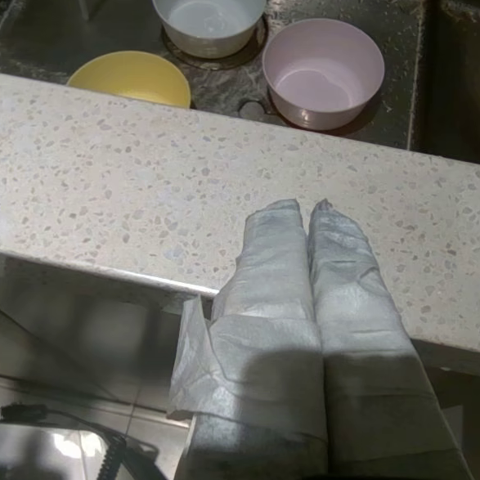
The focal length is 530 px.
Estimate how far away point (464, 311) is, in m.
0.24
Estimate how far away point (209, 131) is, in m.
0.28
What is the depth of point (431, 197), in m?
0.26
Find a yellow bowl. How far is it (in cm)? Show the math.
Pixel: (135, 74)
Edge pixels: (84, 64), (188, 84)
Apparent size = √((188 − 84)² + (84 − 64)²) = 106 px
True size ≈ 10.7 cm
Depth = focal length × true size / apparent size = 530 × 10.7 / 106 = 53.5 cm
